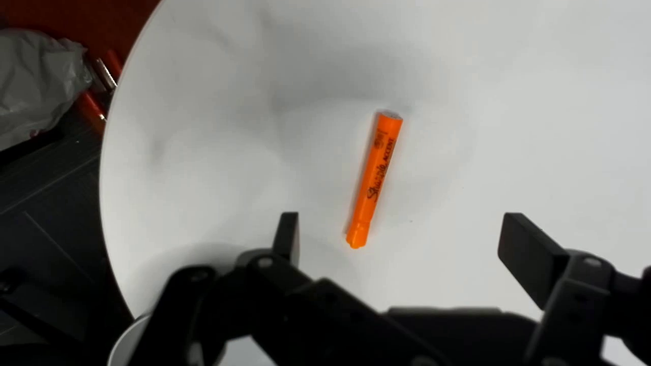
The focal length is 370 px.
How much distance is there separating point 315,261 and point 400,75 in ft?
0.59

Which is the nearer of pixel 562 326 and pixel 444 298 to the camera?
pixel 562 326

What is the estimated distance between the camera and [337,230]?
334 mm

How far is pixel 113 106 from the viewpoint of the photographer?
281mm

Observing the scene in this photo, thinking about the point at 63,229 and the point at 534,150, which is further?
the point at 63,229

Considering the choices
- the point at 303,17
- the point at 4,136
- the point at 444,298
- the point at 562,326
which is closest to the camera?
the point at 562,326

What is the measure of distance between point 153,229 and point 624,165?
405 mm

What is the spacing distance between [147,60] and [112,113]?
0.165 ft

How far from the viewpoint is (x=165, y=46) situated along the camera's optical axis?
0.876 feet

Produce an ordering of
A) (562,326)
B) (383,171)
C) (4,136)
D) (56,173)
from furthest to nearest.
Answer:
(56,173) > (4,136) > (383,171) > (562,326)

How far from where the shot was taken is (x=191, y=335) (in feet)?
0.28

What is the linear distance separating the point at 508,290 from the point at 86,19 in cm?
106.3

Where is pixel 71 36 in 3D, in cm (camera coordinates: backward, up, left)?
(-92.1, 36.5, 63.2)

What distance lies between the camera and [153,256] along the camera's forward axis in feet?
1.10

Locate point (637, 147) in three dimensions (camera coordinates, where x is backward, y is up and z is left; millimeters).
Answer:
(-309, 30, -256)

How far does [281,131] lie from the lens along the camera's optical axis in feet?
0.97

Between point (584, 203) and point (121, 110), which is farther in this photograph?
point (584, 203)

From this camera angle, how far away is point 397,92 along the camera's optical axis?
286 mm

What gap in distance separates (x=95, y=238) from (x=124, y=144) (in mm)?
1034

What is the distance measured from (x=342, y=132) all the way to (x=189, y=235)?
6.38 inches

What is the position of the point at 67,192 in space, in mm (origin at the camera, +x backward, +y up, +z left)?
(-1087, -24, 758)

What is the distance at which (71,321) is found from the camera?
1249 mm

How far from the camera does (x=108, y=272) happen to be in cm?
110.8
